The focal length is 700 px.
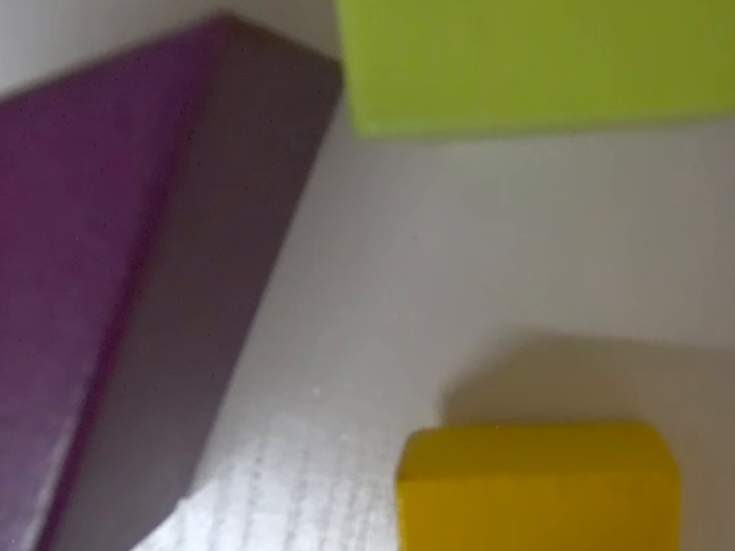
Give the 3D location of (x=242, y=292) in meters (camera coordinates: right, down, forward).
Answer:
(-0.013, 0.002, 0.083)

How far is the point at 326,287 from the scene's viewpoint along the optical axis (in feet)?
0.288

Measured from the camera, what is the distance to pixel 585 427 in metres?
0.080

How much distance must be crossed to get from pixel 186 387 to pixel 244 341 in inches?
0.49

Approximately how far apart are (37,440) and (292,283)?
0.102 ft

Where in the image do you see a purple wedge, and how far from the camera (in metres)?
(3,335), 0.069 metres

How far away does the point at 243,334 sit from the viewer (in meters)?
0.089

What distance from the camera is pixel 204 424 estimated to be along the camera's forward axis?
9.1cm

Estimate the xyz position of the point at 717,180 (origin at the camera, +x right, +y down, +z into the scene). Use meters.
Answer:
(0.040, -0.010, 0.076)

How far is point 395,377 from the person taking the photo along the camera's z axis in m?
0.088

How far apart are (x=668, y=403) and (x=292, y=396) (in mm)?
47

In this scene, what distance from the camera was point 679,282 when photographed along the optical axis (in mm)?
78

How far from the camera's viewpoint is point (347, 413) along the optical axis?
0.294 feet

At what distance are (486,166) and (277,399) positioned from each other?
0.038 m

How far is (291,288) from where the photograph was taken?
0.291 ft
